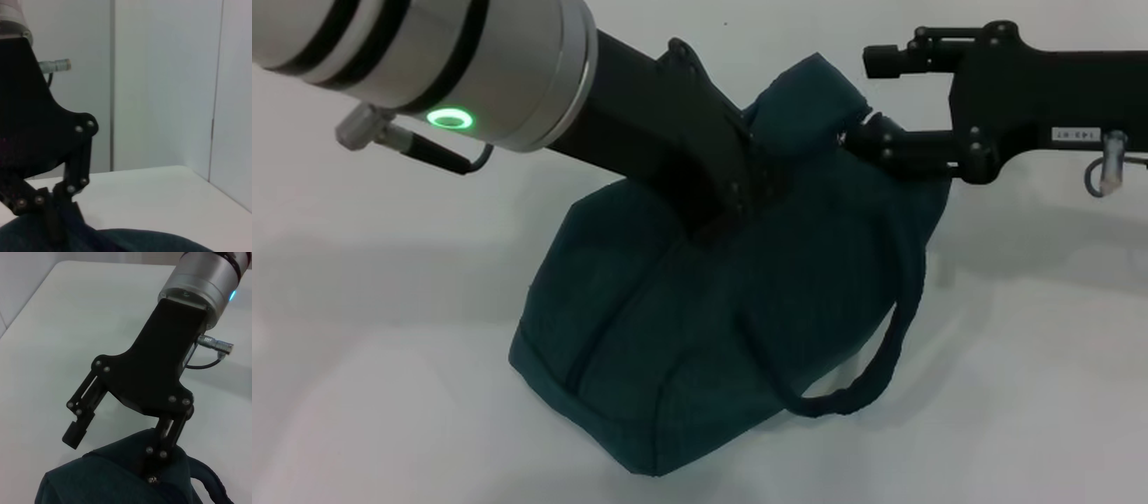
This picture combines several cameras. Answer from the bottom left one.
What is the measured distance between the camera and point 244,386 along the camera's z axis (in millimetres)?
477

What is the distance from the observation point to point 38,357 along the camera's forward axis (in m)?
0.546

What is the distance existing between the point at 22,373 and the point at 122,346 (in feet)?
0.569

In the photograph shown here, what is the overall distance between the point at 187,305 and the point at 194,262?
0.107ft

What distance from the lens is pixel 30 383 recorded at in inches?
19.93

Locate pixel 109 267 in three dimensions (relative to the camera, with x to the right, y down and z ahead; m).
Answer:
(-0.036, -0.249, 0.728)

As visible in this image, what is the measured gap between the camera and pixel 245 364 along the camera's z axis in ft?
1.658

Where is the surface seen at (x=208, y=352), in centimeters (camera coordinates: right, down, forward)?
(13.3, -4.1, 52.8)

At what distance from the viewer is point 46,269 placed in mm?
709

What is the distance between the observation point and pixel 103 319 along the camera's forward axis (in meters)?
0.605

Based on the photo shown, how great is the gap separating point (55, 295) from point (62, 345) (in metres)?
0.158

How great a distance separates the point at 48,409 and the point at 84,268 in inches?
15.57

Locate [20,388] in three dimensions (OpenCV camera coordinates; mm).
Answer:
(-166, 16, 499)

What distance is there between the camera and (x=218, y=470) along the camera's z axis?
393 mm

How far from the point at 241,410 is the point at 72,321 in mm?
339

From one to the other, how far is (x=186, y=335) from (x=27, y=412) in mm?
307

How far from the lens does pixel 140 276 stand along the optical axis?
0.699 m

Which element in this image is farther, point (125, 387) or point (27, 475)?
point (27, 475)

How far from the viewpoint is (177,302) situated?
0.259m

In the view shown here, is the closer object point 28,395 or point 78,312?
point 28,395

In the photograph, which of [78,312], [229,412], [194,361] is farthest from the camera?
[78,312]

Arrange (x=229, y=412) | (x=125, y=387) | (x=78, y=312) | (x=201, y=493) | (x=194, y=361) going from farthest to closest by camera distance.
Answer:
(x=78, y=312) → (x=194, y=361) → (x=229, y=412) → (x=201, y=493) → (x=125, y=387)

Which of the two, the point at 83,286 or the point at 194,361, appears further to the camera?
the point at 83,286
